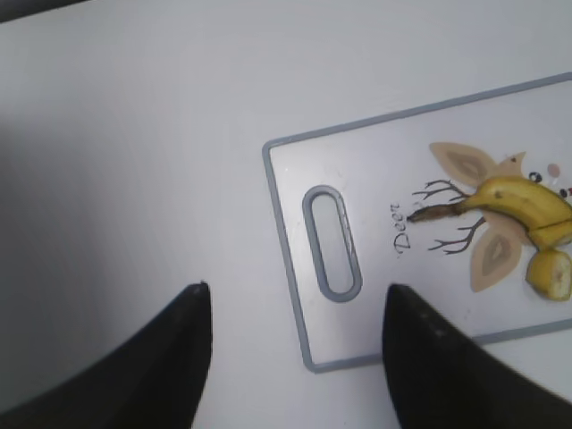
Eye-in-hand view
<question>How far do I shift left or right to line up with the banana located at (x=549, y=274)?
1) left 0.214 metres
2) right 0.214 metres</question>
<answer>2</answer>
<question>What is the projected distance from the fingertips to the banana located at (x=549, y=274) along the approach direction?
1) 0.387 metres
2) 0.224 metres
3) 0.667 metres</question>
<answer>2</answer>
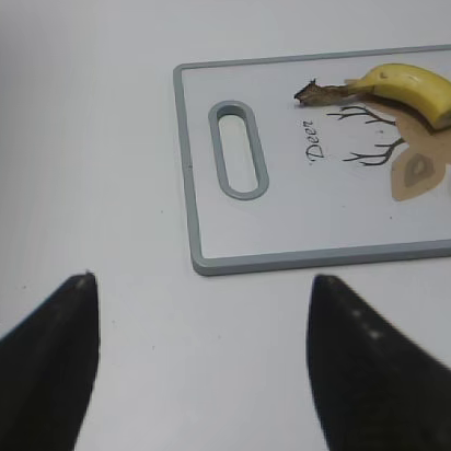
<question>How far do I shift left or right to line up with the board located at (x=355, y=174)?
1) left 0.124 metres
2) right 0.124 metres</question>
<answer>2</answer>
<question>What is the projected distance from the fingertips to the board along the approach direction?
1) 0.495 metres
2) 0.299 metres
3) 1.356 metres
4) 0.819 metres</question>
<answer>2</answer>
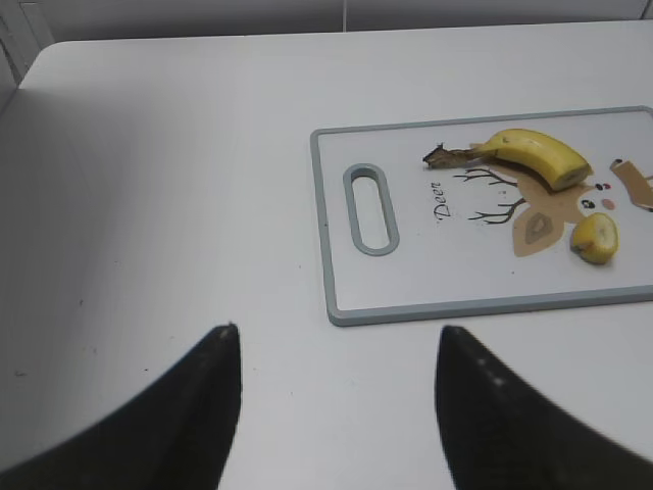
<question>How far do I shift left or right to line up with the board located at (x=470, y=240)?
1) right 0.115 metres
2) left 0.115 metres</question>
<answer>1</answer>
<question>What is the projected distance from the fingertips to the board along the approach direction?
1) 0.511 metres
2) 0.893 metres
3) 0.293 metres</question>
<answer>3</answer>
